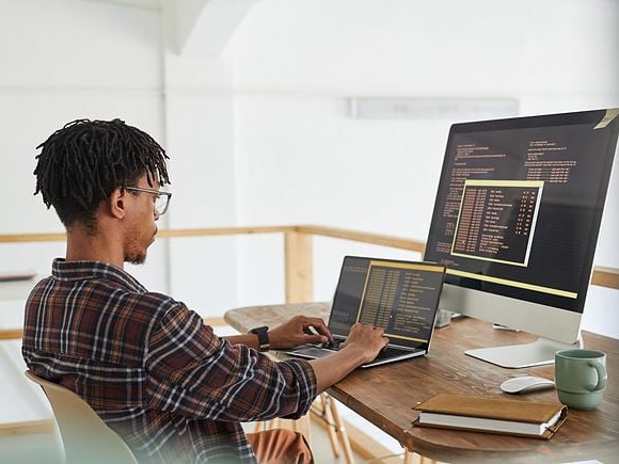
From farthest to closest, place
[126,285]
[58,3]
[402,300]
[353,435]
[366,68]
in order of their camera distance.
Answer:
1. [366,68]
2. [58,3]
3. [353,435]
4. [402,300]
5. [126,285]

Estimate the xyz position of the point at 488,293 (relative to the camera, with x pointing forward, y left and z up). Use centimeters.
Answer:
(153, -34, -12)

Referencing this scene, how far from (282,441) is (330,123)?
416 cm

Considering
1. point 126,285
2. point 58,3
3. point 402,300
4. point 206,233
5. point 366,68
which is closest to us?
point 126,285

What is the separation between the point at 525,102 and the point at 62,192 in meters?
5.42

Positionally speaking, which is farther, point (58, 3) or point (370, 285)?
point (58, 3)

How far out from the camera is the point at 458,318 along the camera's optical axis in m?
1.87

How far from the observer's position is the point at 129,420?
3.64 feet

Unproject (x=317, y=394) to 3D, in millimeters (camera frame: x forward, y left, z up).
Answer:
(1236, -12, -252)

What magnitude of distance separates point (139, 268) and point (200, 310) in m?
0.49

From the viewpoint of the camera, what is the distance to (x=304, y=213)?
219 inches

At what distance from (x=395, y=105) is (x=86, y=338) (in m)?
4.90

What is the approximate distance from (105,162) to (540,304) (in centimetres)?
77

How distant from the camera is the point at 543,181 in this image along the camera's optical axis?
1.45m

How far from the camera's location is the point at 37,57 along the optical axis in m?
4.81

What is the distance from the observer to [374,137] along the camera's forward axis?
574cm

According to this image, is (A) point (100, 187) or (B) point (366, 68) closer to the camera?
(A) point (100, 187)

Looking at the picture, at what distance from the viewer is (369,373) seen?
136 centimetres

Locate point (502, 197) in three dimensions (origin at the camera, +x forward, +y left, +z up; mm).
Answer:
(1542, -372, 66)

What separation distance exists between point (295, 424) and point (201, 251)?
10.4ft

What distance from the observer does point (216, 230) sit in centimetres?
404

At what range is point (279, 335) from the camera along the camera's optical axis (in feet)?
5.17

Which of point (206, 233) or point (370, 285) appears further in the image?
point (206, 233)
